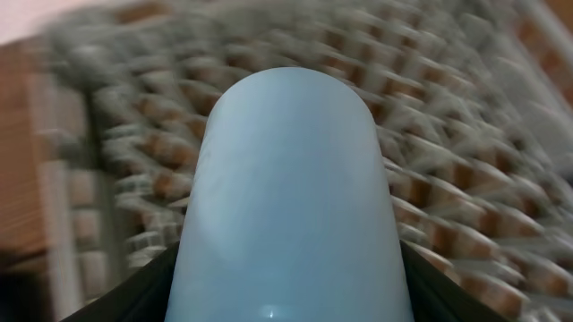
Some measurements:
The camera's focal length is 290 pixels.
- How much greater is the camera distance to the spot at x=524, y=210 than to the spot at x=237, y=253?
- 237mm
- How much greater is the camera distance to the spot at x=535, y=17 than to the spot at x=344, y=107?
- 198mm
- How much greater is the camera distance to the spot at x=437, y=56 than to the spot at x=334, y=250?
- 274mm
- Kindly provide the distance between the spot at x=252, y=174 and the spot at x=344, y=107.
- 38mm
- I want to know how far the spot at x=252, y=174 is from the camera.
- 76mm
